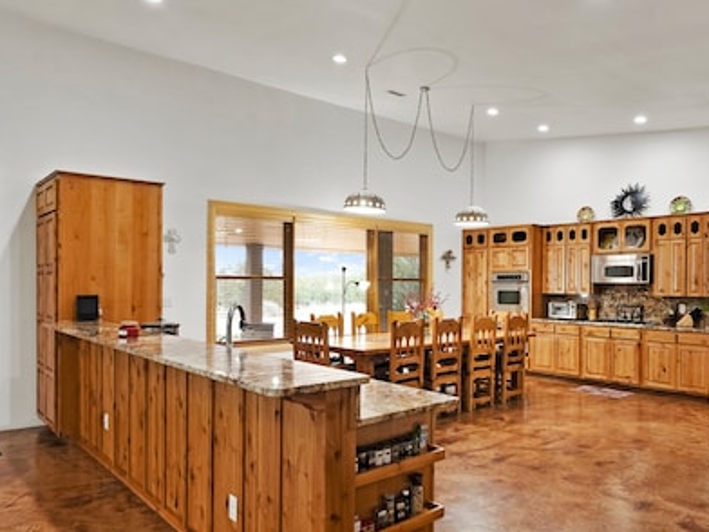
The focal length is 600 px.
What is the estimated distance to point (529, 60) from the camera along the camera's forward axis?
5.51m

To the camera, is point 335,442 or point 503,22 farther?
point 503,22

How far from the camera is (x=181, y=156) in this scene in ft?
21.6

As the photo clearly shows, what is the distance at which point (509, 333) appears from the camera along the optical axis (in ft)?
22.0

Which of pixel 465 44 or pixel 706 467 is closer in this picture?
pixel 706 467

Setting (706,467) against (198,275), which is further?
(198,275)

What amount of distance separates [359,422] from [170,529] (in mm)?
1727

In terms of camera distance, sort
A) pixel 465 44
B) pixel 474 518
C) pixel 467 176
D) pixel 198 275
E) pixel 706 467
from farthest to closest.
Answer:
pixel 467 176, pixel 198 275, pixel 465 44, pixel 706 467, pixel 474 518

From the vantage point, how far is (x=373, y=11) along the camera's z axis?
4.69 meters

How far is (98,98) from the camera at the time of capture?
19.9 feet

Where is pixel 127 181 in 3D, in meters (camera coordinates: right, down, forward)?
(-1.97, -0.73, 5.47)

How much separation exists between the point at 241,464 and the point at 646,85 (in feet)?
18.0

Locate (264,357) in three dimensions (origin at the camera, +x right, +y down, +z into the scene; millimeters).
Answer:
(-429, 448, 2957)

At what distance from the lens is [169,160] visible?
6.49 meters

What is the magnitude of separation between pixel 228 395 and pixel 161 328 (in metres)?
2.46

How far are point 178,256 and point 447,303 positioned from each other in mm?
4393

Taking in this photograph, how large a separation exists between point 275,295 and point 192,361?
4519mm

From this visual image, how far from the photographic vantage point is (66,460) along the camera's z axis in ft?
15.5

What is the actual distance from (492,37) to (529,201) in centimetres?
451

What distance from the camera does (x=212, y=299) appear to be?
6.83m

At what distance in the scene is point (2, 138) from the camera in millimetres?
5626

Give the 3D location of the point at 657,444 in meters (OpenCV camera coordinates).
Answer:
(2.67, 1.57, 5.04)

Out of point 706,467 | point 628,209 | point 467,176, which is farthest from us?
point 467,176
